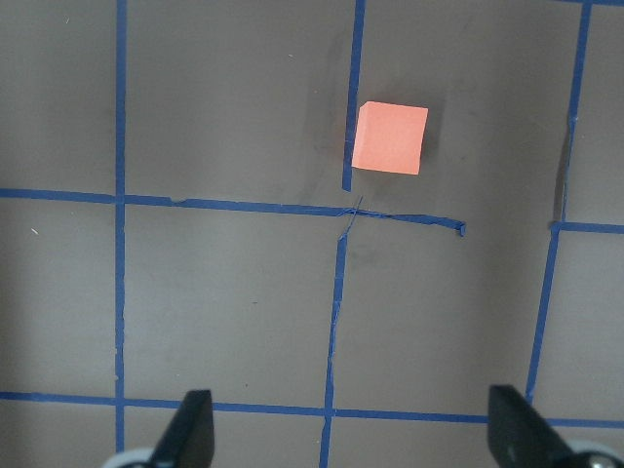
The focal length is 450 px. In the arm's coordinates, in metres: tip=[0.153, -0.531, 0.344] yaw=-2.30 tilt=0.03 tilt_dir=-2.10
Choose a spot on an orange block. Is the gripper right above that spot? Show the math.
Orange block: pixel (391, 129)
Where the gripper would land: (319, 257)
Offset right in the picture ≈ 0.068 m
Offset up in the picture ≈ 0.129 m
Picture right, in the arm's axes = (cos(yaw), sin(yaw)) = (cos(-2.30), sin(-2.30)) = (-0.666, -0.746)
Picture up, in the arm's axes = (-sin(yaw), cos(yaw)) = (0.746, -0.666)
Move = offset right * picture right + offset up * picture up = 0.068 * (-0.666, -0.746) + 0.129 * (0.746, -0.666) = (0.051, -0.137) m
New position = tip + move = (0.153, -0.531) + (0.051, -0.137) = (0.204, -0.668) m
Distance to move = sqrt(0.051^2 + (-0.137)^2) = 0.146 m
Lined up (within 0.02 m)? 0.146 >= 0.02, so no
